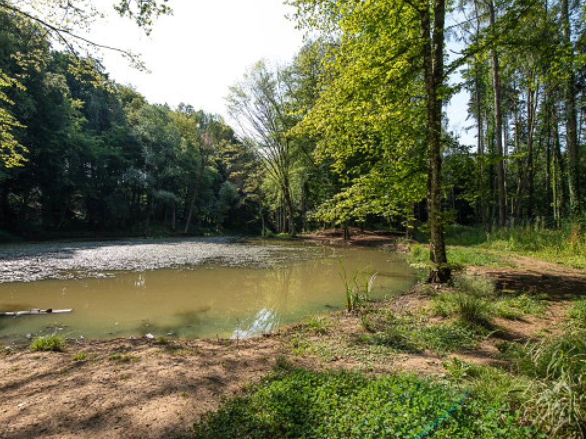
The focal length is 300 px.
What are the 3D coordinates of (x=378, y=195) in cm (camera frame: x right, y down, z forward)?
(218, -62, 804)

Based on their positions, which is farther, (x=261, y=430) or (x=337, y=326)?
(x=337, y=326)

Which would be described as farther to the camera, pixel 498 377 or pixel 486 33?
pixel 486 33

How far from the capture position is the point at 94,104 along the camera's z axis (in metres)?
31.3

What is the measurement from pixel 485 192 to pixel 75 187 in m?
31.1

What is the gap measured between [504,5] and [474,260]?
7.24 meters

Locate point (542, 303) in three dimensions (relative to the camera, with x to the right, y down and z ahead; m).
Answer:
(4.18, 1.43, 5.49)

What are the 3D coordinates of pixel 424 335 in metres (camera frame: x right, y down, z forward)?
(1.74, 1.56, 4.22)

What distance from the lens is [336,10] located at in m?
7.21

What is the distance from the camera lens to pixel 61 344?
3.81 m

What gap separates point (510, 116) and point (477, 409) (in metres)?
34.1

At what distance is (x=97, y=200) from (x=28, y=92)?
426 inches

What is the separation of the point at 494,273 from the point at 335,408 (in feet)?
25.3

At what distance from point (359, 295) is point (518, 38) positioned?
668 centimetres

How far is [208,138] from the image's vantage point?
3445cm

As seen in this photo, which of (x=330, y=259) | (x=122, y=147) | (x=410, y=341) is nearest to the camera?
(x=410, y=341)

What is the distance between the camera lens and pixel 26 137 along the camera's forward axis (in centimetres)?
2234

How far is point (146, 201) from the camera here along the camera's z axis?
3677 cm

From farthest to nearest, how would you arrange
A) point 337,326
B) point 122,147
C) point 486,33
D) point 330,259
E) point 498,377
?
1. point 122,147
2. point 330,259
3. point 486,33
4. point 337,326
5. point 498,377

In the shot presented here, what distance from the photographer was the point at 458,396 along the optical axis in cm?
241

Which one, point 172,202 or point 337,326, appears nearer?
point 337,326

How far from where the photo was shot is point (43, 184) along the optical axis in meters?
24.5

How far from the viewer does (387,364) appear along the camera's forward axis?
3.41 metres
